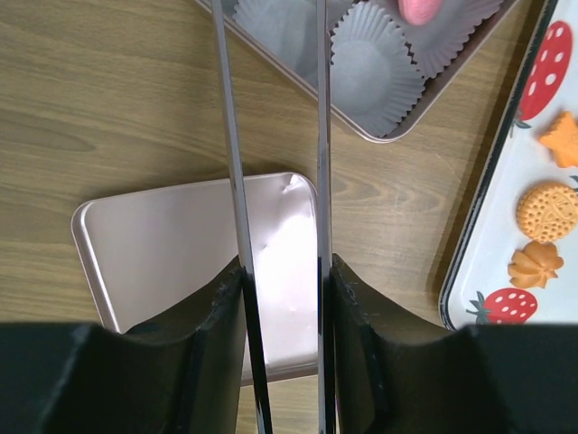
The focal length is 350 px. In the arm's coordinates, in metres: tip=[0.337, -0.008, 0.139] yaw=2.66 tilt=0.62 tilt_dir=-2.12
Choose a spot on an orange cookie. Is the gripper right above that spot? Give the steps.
Orange cookie: pixel (546, 216)
Going straight down, the gripper lands at: (281, 199)
Error right in the picture ≈ 0.209 m
Error up in the picture ≈ -0.016 m
Picture right, in the arm's axes = (cos(yaw), sin(yaw)) = (cos(2.66), sin(2.66)) = (-0.886, 0.463)
Picture up, in the arm's axes = (-sin(yaw), cos(yaw)) = (-0.463, -0.886)
Move = error right × picture right + error up × picture up = 0.209 × (-0.886, 0.463) + (-0.016) × (-0.463, -0.886) = (-0.178, 0.111) m
New position = tip + move = (0.337, -0.008) + (-0.178, 0.111) = (0.159, 0.103) m
Length of the move = √((-0.178)² + 0.111²) = 0.210 m
Lined up (within 0.02 m)? 0.210 ≥ 0.02, so no
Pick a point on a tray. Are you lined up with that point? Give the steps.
Tray: pixel (520, 163)
Going straight down, the gripper lands at: (281, 199)
Error right in the picture ≈ 0.185 m
Error up in the picture ≈ 0.026 m
Picture right, in the arm's axes = (cos(yaw), sin(yaw)) = (cos(2.66), sin(2.66)) = (-0.886, 0.463)
Picture up, in the arm's axes = (-sin(yaw), cos(yaw)) = (-0.463, -0.886)
Move = error right × picture right + error up × picture up = 0.185 × (-0.886, 0.463) + 0.026 × (-0.463, -0.886) = (-0.176, 0.063) m
New position = tip + move = (0.337, -0.008) + (-0.176, 0.063) = (0.161, 0.055) m
Length of the move = √((-0.176)² + 0.063²) = 0.187 m
Lined up (within 0.02 m)? 0.187 ≥ 0.02, so no
